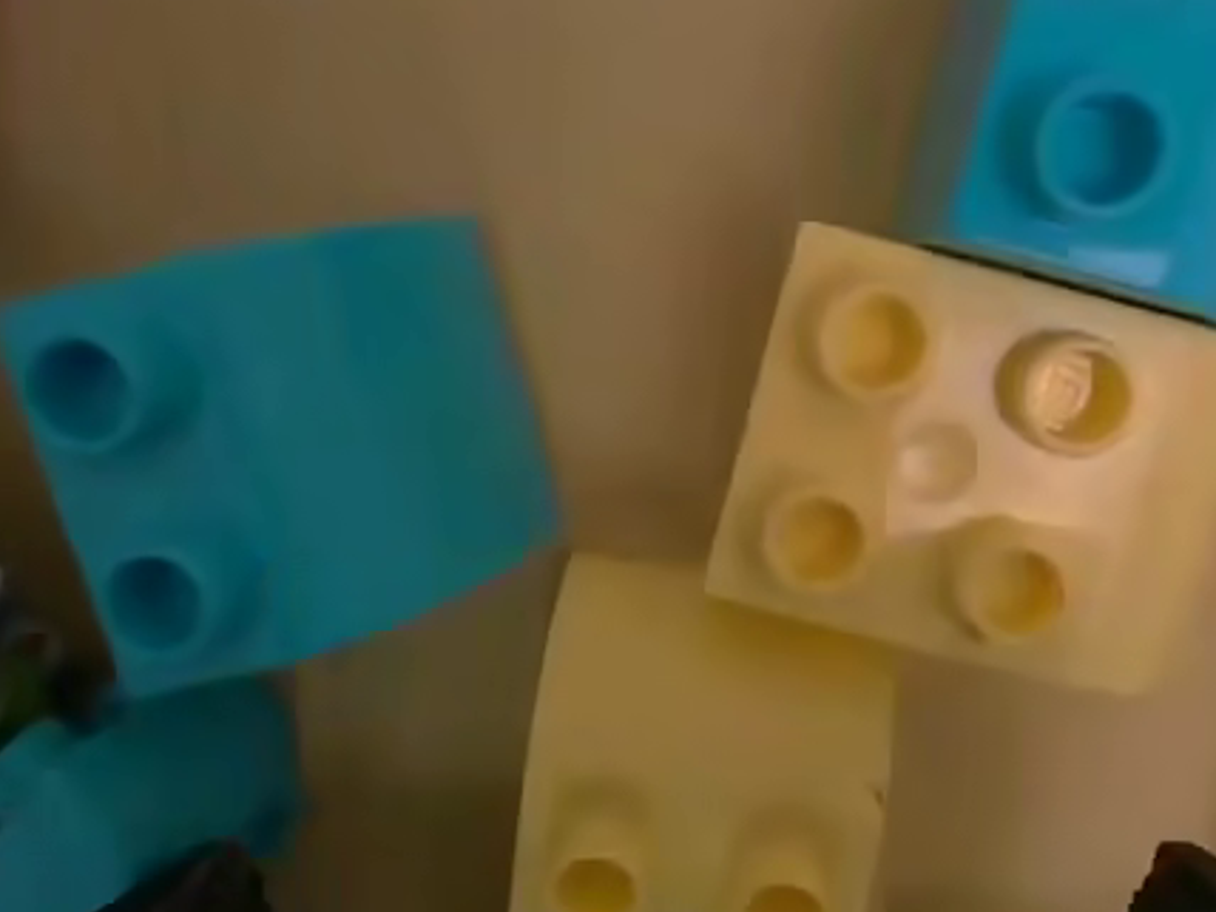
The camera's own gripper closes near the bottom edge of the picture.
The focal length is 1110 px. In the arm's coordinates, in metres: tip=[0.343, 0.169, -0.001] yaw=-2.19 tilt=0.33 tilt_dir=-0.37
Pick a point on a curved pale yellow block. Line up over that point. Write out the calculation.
Curved pale yellow block: at (703, 839)
Going straight down, the gripper lands at: (694, 876)
Offset right in the image ≈ 0.001 m
Offset up in the image ≈ 0.003 m
Image right, in the arm's axes = (cos(yaw), sin(yaw)) = (cos(-2.19), sin(-2.19)) = (-0.580, -0.814)
Image up, in the arm's axes = (-sin(yaw), cos(yaw)) = (0.814, -0.580)
Move = offset right × image right + offset up × image up = 0.001 × (-0.580, -0.814) + 0.003 × (0.814, -0.580) = (0.002, -0.003) m
Goal = tip + move = (0.343, 0.169) + (0.002, -0.003) = (0.345, 0.166) m
Length of the move = √(0.002² + (-0.003)²) = 0.004 m
Lined up to begin with (within 0.02 m)? 0.004 < 0.02, so yes
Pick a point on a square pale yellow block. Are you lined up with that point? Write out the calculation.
Square pale yellow block: at (958, 453)
Going straight down, the gripper lands at: (694, 876)
Offset right in the image ≈ 0.023 m
Offset up in the image ≈ 0.038 m
Image right, in the arm's axes = (cos(yaw), sin(yaw)) = (cos(-2.19), sin(-2.19)) = (-0.580, -0.814)
Image up, in the arm's axes = (-sin(yaw), cos(yaw)) = (0.814, -0.580)
Move = offset right × image right + offset up × image up = 0.023 × (-0.580, -0.814) + 0.038 × (0.814, -0.580) = (0.018, -0.041) m
Goal = tip + move = (0.343, 0.169) + (0.018, -0.041) = (0.361, 0.128) m
Length of the move = √(0.018² + (-0.041)²) = 0.045 m
Lined up (within 0.02 m)? 0.045 ≥ 0.02, so no
